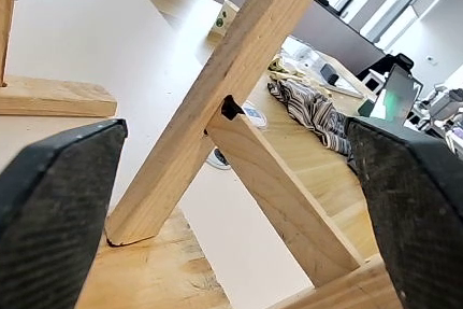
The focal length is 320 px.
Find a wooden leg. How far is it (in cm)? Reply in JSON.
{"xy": [318, 246], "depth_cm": 15.0}
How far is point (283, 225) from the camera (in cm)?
16.5
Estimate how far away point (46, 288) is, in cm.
6.3
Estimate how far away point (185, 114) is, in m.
0.203
